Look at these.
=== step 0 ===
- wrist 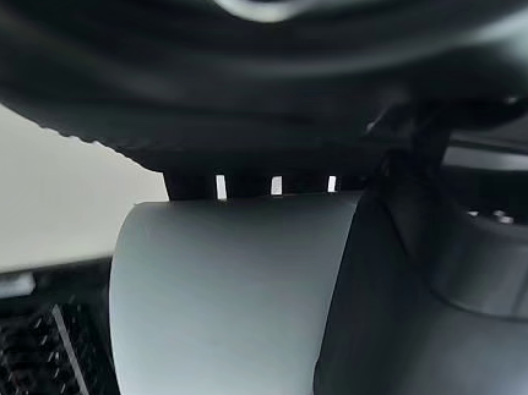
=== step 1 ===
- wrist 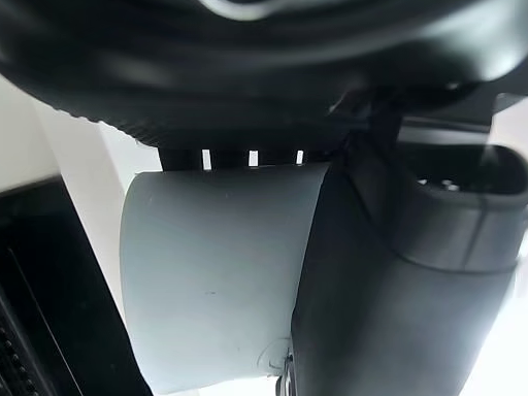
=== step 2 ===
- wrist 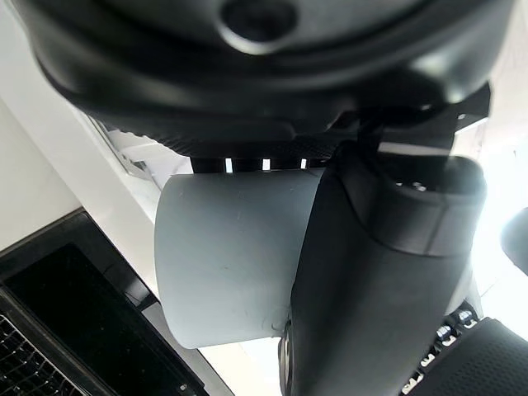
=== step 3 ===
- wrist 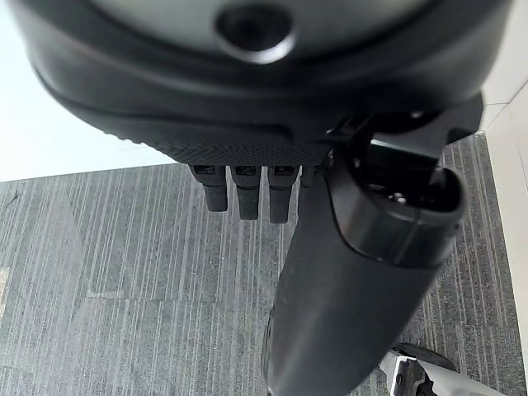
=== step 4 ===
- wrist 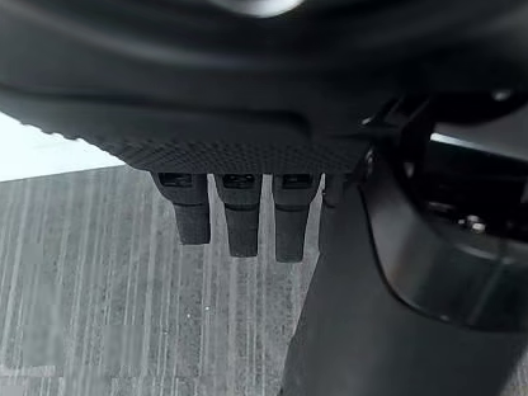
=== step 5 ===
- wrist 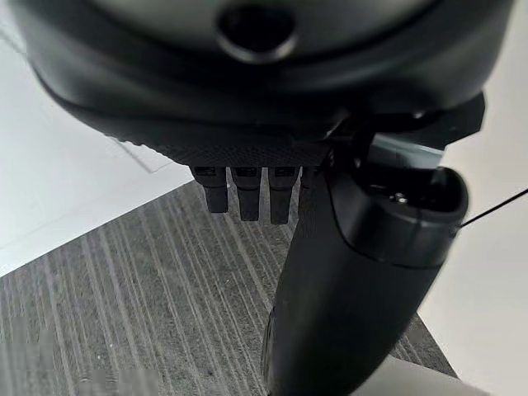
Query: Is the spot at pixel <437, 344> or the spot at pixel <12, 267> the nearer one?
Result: the spot at pixel <437, 344>
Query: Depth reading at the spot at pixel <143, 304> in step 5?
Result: 52.6 cm
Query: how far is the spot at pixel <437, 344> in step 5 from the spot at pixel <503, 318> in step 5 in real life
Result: 23.2 cm
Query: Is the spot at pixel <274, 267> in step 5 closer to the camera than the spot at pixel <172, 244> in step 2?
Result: no
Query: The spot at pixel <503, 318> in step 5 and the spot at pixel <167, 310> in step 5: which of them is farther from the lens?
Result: the spot at pixel <167, 310> in step 5
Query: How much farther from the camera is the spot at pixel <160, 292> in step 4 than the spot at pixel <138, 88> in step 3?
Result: 55.6 cm
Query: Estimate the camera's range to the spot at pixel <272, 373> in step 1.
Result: 8.7 cm
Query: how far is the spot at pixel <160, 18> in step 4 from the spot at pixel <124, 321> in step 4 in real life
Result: 62.9 cm
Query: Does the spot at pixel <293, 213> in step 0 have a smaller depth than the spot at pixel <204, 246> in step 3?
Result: yes
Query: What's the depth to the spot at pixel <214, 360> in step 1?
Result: 8.6 cm
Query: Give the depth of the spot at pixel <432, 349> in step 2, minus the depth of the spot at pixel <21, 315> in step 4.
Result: -49.5 cm
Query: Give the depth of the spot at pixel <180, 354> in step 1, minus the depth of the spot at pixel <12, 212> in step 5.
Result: -36.7 cm
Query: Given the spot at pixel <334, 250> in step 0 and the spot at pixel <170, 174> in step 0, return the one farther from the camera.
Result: the spot at pixel <170, 174> in step 0
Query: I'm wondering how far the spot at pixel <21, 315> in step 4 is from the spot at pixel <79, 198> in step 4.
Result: 21.4 cm
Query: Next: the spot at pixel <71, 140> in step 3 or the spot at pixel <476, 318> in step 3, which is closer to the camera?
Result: the spot at pixel <476, 318> in step 3
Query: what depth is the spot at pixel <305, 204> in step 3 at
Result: 7.3 cm
